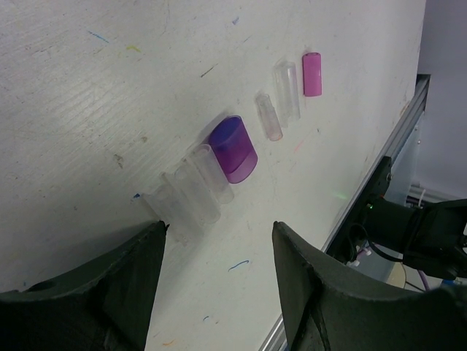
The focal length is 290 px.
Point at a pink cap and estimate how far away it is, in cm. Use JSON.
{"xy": [311, 58], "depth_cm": 20.6}
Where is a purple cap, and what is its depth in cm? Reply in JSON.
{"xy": [229, 139], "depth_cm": 15.3}
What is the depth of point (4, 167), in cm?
9.4
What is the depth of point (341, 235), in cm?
37.1
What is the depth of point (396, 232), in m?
0.367
